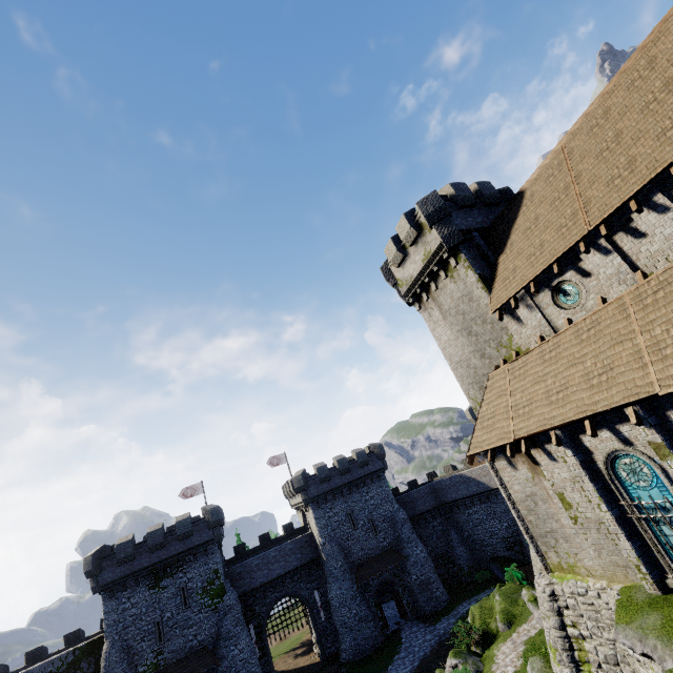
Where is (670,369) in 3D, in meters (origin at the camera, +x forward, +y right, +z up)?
(9.52, 9.45, -0.94)

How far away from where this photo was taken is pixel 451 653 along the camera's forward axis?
21016mm

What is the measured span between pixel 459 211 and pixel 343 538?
34371mm

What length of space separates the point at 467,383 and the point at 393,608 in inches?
1315

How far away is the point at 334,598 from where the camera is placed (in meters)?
33.6

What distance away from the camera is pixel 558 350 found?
44.9 ft

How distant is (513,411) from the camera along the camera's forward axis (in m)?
15.2

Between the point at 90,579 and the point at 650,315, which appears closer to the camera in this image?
the point at 650,315

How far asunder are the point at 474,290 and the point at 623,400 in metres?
10.1

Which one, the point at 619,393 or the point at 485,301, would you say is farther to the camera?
the point at 485,301

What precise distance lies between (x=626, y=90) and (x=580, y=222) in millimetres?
5373

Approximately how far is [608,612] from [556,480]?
15.1 feet

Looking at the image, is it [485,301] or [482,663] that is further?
[482,663]

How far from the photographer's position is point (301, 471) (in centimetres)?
3838

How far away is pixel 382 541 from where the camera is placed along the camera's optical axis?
3747 centimetres

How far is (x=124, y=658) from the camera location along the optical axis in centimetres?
2805

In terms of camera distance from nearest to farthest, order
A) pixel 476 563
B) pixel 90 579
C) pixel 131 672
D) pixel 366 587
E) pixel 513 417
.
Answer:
pixel 513 417
pixel 131 672
pixel 90 579
pixel 366 587
pixel 476 563

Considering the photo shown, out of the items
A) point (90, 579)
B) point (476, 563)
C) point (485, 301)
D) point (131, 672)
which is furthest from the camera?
point (476, 563)

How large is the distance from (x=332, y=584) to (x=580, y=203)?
38259mm

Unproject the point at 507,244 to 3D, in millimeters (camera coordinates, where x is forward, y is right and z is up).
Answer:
(18516, 9402, 5063)

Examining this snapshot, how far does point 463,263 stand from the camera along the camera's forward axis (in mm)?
19812

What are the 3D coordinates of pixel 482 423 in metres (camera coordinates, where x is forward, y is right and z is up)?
(17.19, 7.44, -4.43)

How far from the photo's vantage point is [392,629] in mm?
34125
